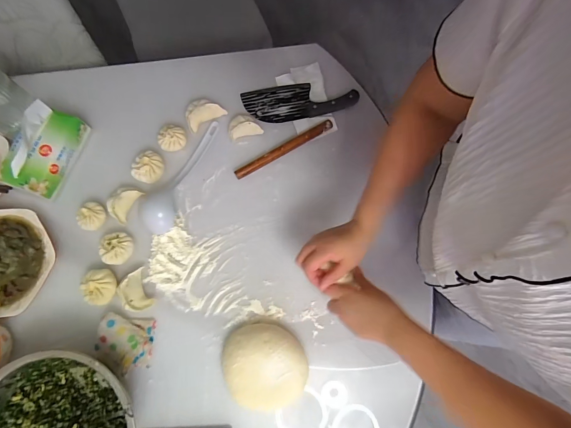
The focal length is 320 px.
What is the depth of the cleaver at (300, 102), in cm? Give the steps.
Opposite edges: (244, 108), (359, 92)
True size ≈ 24.9 cm
Size in the image = √((359 − 244)² + (108 − 92)²) = 116 px
Depth = focal length × true size / size in the image = 320 × 24.9 / 116 = 68.7 cm
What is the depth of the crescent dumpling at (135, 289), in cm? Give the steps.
Opposite edges: (129, 273), (140, 311)
True size ≈ 7.5 cm
Size in the image = √((140 − 129)² + (311 − 273)²) = 40 px
Depth = focal length × true size / size in the image = 320 × 7.5 / 40 = 60.0 cm
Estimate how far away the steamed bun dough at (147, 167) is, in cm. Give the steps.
Opposite edges: (148, 149), (148, 184)
True size ≈ 7.2 cm
Size in the image = 184 − 149 = 35 px
Depth = focal length × true size / size in the image = 320 × 7.2 / 35 = 65.8 cm
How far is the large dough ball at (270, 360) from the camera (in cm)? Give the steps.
Opposite edges: (264, 320), (264, 412)
True size ≈ 16.1 cm
Size in the image = 412 − 320 = 92 px
Depth = focal length × true size / size in the image = 320 × 16.1 / 92 = 56.0 cm
